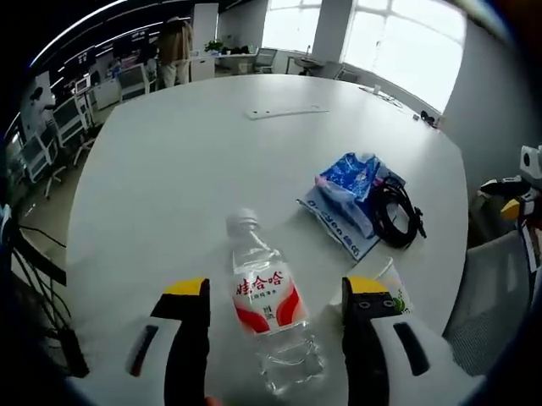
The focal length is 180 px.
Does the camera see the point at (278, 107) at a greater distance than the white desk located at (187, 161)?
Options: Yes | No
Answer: Yes
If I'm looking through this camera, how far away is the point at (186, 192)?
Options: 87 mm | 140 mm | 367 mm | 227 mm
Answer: 227 mm
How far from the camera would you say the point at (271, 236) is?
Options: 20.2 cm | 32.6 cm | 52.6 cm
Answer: 20.2 cm
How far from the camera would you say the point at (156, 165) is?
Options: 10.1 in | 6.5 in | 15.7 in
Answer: 10.1 in
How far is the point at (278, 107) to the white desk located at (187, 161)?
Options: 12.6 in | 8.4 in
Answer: 12.6 in
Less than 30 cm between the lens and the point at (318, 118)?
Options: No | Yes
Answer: No
